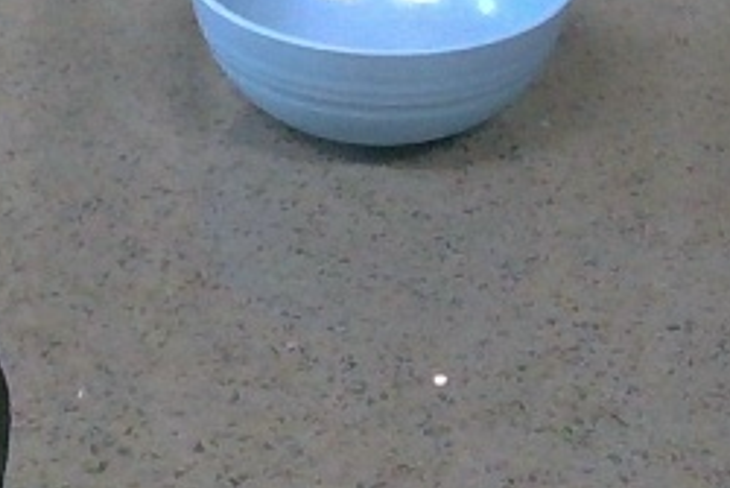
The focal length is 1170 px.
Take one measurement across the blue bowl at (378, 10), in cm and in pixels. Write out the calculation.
Physical span ≈ 11.5 cm
Edges: (197, 14), (562, 14)
Span in pixels = 562 - 197 = 365 px
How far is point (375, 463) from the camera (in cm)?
28.5
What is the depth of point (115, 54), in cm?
45.1
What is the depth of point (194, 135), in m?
0.405
